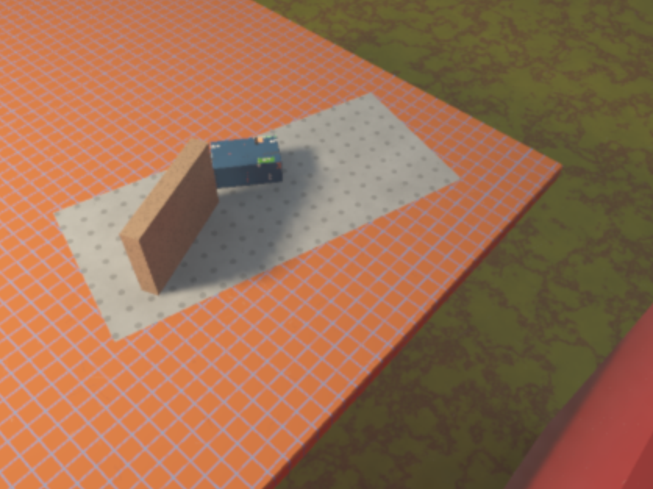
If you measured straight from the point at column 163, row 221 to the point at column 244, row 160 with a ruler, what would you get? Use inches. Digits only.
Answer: 6.5
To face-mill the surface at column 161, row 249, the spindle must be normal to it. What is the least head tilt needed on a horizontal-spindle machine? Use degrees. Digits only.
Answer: 0
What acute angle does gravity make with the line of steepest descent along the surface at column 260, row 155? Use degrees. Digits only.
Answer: 88
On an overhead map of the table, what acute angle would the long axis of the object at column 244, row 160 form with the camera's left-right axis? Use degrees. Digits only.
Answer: 10
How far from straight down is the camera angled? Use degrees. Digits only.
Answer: 39
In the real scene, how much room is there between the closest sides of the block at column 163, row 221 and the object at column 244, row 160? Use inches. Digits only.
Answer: 0.7
